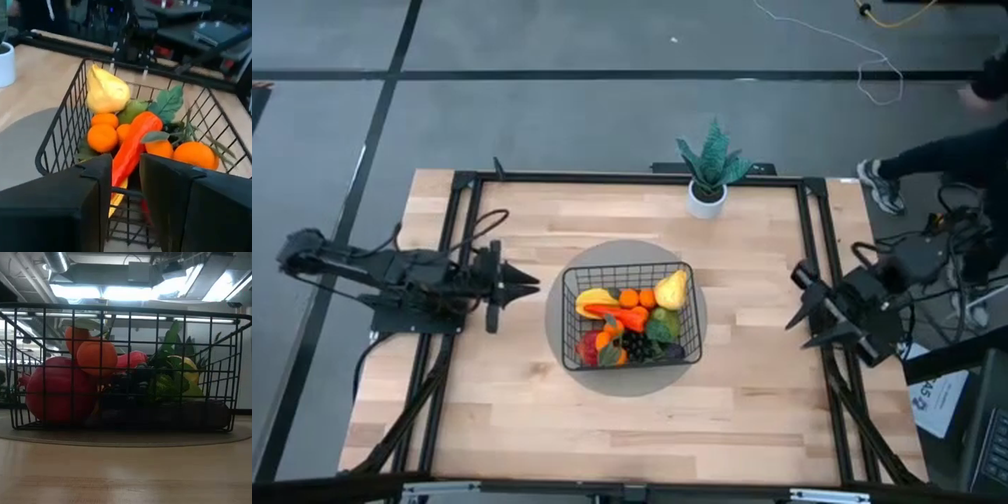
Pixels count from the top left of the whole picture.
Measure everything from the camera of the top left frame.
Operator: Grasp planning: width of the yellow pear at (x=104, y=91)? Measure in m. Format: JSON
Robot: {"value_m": 0.070}
